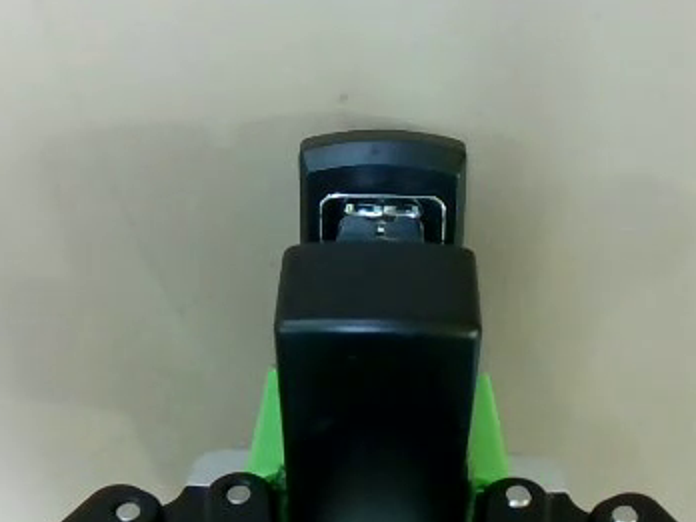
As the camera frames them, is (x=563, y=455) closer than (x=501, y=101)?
No

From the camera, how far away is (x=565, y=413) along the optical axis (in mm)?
175

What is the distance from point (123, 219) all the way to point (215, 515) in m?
0.086

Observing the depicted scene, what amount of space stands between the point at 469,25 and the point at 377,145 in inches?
1.64

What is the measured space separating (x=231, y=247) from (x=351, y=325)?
7.4 centimetres

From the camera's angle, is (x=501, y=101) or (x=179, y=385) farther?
(x=179, y=385)

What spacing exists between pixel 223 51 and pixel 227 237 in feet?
0.138

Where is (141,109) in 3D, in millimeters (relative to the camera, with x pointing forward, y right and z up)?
(154, -46, 33)

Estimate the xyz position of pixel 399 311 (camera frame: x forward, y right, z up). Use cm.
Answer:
(9.8, 0.7, -0.7)

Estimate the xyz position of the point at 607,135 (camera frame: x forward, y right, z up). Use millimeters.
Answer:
(149, 56, 27)

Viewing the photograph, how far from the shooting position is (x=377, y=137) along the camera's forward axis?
122 millimetres

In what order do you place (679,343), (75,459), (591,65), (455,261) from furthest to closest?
(75,459)
(679,343)
(591,65)
(455,261)

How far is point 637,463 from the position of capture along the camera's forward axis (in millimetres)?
180

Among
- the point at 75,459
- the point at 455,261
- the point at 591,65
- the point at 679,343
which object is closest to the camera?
the point at 455,261

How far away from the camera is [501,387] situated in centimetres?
17.3

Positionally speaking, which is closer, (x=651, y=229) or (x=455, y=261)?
(x=455, y=261)

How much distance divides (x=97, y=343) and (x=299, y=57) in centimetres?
8.9

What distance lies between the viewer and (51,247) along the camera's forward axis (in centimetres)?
16.8

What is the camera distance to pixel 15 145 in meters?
0.159

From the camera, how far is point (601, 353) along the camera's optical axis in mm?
169

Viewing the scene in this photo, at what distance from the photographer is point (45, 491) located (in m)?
0.200

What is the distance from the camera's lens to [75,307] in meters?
0.174
